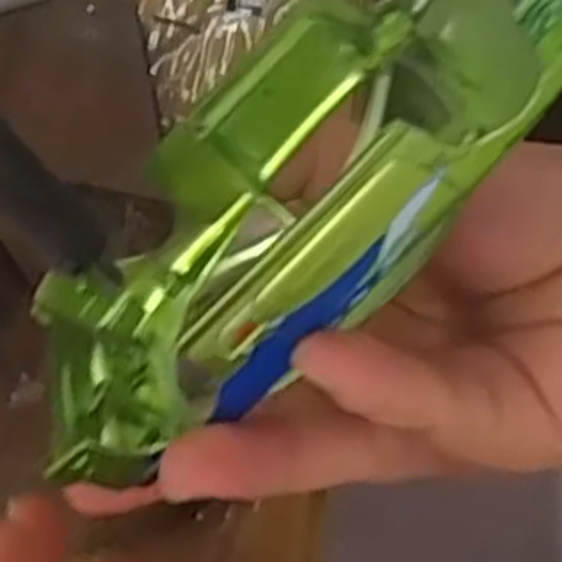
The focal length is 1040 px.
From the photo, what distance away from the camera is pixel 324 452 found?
0.197m

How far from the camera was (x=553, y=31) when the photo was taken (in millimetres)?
150

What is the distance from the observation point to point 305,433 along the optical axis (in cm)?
19.3

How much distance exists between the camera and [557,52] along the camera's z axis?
0.501 feet

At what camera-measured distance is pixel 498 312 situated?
0.734 ft

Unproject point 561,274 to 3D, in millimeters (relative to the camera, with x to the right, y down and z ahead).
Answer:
(59, -1, 215)

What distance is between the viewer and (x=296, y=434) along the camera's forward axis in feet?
0.628

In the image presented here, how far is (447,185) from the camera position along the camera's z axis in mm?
165

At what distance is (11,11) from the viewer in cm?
30.1

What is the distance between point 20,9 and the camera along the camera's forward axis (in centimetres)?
30.1
